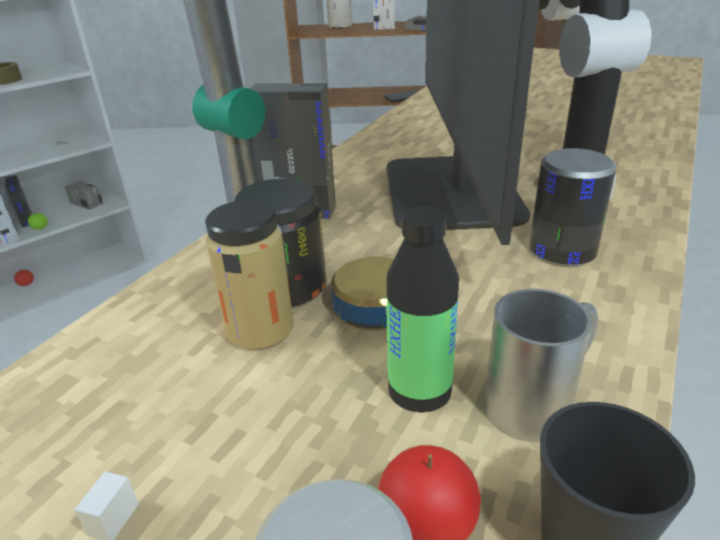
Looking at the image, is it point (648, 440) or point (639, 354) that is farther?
point (639, 354)

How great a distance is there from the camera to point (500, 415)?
1.377 ft

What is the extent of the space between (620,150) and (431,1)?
375 millimetres

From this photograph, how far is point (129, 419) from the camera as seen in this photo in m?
0.452

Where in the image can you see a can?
(570, 206)

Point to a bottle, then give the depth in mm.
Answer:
(422, 314), 392 mm

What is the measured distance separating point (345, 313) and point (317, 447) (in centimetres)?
14.5

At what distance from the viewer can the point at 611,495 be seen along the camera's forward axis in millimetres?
354

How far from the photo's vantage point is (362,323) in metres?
0.527

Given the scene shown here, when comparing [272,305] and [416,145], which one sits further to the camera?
[416,145]

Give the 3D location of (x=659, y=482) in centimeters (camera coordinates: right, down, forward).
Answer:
(17.0, 12.1, 31.9)

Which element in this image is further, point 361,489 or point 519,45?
point 519,45

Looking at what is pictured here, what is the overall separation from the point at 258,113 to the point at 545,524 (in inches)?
19.00

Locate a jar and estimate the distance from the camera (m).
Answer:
(250, 272), 0.467 m

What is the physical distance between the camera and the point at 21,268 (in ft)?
7.269

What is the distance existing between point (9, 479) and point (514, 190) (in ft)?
1.471

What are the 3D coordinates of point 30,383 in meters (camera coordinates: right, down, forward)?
(-0.288, 0.099, 0.492)

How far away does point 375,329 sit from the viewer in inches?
20.82

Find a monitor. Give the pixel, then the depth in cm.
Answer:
[474, 114], 58.9 cm

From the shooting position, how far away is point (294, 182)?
1.846 feet

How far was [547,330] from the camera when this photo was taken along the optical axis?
1.421ft
